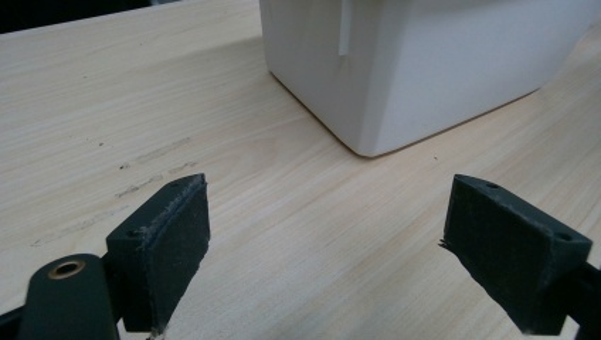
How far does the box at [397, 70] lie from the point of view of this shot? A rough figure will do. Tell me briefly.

The box at [397, 70] sits 17 centimeters from the camera.

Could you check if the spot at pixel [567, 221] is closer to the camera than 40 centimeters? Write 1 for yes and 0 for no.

1

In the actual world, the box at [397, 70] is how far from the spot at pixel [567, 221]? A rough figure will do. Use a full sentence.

The real-world distance between the box at [397, 70] and the spot at pixel [567, 221] is approximately 14 centimeters.

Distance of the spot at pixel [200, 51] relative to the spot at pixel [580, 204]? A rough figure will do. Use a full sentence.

distance from the spot at pixel [580, 204] to the spot at pixel [200, 51] is roughly 35 centimeters

